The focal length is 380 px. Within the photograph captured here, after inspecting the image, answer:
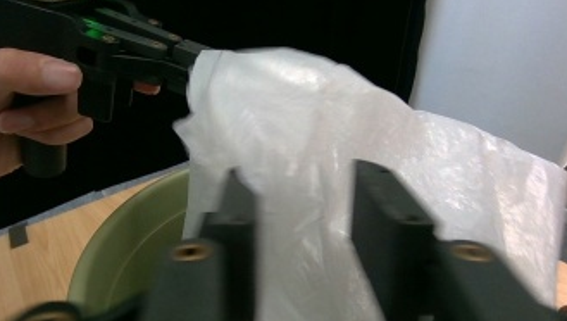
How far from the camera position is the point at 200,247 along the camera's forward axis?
0.224ft

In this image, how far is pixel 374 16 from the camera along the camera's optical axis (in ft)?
5.01

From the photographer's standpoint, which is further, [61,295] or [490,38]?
[490,38]

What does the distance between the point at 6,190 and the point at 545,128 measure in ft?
6.62

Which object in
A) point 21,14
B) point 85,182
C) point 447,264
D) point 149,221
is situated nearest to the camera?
point 447,264

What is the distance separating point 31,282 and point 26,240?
85 millimetres

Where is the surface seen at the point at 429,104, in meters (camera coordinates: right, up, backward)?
(0.751, 0.286, -1.944)

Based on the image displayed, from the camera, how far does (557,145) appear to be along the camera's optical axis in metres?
1.58

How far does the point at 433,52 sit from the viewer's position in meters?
1.83

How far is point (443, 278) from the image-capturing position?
0.07 m

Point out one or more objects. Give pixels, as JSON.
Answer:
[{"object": "bag", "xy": [316, 137]}]

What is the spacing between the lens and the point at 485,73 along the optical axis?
66.36 inches

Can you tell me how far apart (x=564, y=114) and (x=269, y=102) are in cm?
180.5

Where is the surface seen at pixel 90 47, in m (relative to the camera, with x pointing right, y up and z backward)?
(-0.087, 0.051, -0.167)

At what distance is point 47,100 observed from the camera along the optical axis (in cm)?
19.8

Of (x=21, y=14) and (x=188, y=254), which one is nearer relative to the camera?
(x=188, y=254)

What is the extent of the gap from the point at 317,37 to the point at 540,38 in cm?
87.1

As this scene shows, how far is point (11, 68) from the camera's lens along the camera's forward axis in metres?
0.16
